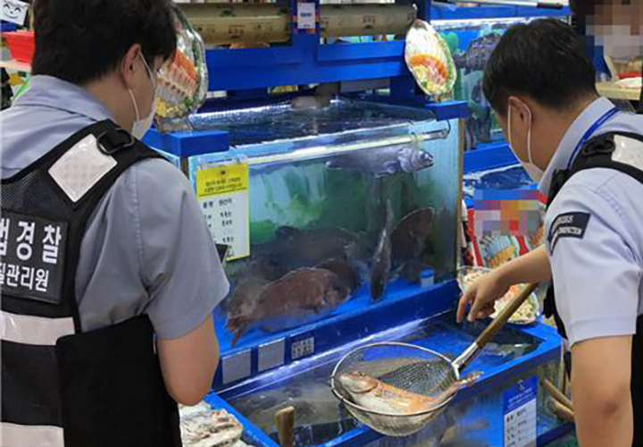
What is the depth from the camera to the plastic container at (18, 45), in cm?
204.7
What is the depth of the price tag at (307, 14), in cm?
221.1
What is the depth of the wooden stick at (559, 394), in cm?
257.4
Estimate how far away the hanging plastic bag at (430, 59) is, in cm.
249.4
